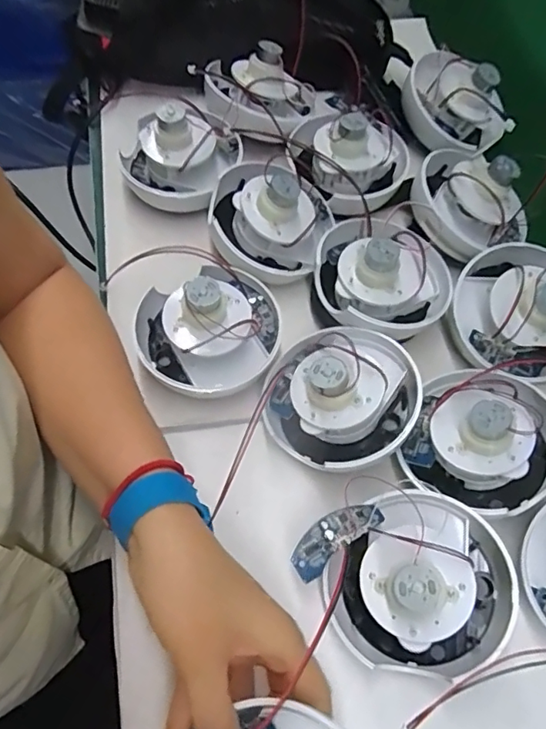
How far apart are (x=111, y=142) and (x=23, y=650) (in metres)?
0.462

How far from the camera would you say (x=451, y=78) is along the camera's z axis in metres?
0.508

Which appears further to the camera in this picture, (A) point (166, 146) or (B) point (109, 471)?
(A) point (166, 146)

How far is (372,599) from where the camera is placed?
0.987 feet

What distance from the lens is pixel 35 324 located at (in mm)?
329

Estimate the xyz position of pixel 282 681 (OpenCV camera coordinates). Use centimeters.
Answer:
(0.5, 17.3, 27.7)

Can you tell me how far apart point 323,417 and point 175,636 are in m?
0.160

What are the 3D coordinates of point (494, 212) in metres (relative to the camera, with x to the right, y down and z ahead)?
(0.176, -0.121, 0.436)

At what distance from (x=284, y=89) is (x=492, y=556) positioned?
16.18 inches

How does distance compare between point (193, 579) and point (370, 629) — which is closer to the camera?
point (193, 579)

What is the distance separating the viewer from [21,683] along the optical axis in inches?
14.21

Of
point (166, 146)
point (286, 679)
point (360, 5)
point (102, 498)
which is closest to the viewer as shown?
point (286, 679)

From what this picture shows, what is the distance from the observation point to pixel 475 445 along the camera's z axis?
0.333 meters

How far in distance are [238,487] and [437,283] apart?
22.4 cm

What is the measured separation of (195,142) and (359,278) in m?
0.186

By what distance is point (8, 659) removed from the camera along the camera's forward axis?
348 millimetres

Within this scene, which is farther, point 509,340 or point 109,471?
point 509,340

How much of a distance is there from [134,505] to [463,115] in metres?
0.444

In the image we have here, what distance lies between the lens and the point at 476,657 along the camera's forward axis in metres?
0.301

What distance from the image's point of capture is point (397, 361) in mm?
373

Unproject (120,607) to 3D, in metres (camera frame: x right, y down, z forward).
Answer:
(-0.098, 0.156, 0.325)

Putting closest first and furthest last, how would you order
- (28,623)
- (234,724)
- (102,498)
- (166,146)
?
(234,724) → (102,498) → (28,623) → (166,146)

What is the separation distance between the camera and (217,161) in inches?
18.87
